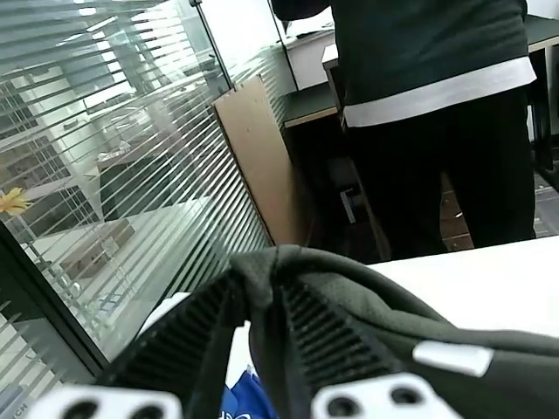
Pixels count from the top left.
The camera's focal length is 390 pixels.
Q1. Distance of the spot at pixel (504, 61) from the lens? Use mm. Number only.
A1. 756

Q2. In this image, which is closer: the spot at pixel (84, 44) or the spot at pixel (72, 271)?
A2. spot at pixel (72, 271)

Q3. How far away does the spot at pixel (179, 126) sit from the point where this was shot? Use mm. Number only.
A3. 1304

